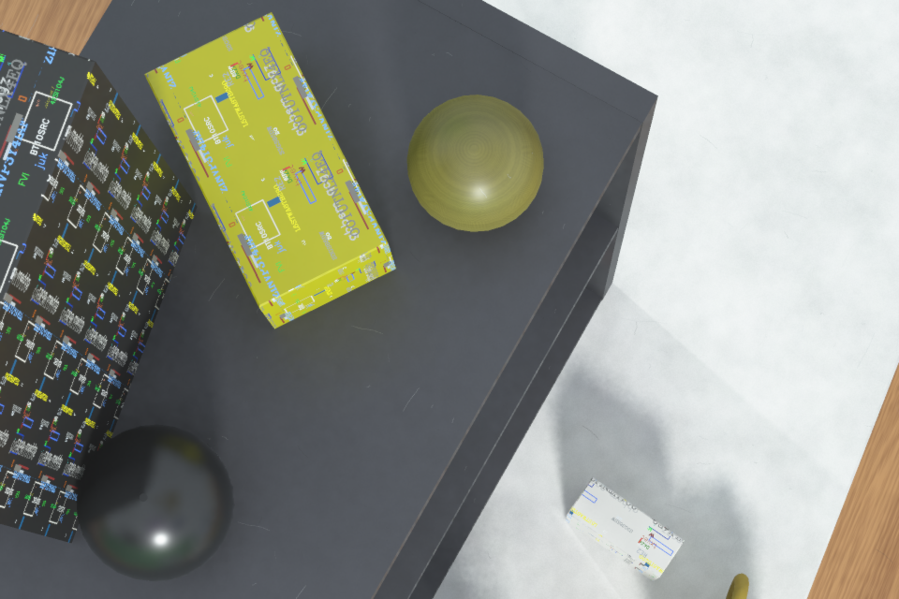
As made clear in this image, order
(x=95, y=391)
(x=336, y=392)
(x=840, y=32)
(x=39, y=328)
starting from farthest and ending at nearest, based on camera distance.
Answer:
(x=840, y=32)
(x=336, y=392)
(x=95, y=391)
(x=39, y=328)

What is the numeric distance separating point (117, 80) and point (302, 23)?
0.097 m

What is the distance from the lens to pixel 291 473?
3.820 feet

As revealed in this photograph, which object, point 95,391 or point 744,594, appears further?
point 744,594

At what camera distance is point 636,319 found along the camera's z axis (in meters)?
1.763

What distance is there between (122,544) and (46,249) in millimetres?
218

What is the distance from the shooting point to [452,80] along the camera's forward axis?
119.2cm

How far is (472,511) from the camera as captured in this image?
5.673 ft

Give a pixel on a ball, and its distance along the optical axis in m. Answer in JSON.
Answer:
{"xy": [475, 163], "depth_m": 1.118}

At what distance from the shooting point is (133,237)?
1.066 metres

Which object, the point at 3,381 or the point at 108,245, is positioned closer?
the point at 3,381

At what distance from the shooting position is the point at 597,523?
1.656 metres

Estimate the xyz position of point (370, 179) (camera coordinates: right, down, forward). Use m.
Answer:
(-0.039, -0.060, 1.185)

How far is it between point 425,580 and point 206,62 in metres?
0.685

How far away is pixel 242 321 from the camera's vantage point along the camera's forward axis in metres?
1.176

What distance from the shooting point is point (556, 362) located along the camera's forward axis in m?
1.744

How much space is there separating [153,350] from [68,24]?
1.601 meters

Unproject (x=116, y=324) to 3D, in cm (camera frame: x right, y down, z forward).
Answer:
(-15.3, 1.1, 109.3)
